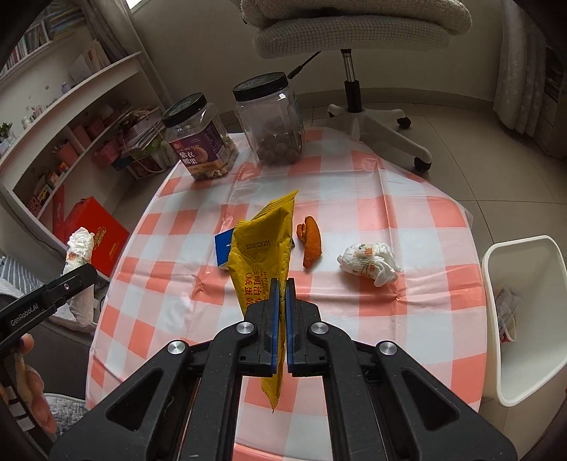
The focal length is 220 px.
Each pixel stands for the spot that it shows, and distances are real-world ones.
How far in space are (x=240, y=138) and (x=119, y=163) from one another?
1.108 m

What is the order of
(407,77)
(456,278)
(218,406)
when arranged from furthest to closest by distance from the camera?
(407,77) > (456,278) > (218,406)

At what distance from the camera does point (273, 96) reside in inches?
11.49

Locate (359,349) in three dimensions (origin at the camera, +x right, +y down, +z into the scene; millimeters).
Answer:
(30, 46, 73)

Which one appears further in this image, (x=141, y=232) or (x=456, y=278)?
(x=141, y=232)

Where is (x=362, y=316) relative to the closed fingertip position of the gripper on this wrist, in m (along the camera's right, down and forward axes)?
(0.083, 0.054, 0.082)

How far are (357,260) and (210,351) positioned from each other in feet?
0.601

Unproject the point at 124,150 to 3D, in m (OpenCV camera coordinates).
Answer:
(-0.916, -0.466, 0.948)

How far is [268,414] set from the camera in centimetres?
17.0

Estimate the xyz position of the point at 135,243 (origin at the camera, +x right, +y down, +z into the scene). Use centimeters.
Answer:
(-32.1, 2.5, 39.3)

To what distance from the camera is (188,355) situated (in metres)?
0.064

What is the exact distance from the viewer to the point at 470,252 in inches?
8.06

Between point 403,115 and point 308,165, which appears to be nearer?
point 308,165

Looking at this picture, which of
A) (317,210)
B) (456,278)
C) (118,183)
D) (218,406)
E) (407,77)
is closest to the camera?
(218,406)

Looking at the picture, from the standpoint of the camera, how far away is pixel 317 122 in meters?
0.981

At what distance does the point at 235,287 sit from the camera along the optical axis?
0.516 ft

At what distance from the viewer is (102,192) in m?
1.037

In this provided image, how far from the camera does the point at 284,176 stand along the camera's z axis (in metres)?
0.370

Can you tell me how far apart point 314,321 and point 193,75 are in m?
1.387

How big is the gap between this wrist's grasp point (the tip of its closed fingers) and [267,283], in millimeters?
15

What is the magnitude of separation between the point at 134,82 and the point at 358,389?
1.561 m

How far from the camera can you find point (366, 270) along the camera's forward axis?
21.4 cm

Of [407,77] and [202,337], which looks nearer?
[202,337]

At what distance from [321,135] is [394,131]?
0.364 meters

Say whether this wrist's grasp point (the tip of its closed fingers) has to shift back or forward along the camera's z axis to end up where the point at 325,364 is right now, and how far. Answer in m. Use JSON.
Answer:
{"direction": "back", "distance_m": 0.064}

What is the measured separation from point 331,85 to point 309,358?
1268mm

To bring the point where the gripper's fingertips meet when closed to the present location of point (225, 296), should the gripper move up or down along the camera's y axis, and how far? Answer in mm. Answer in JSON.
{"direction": "down", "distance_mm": 48}
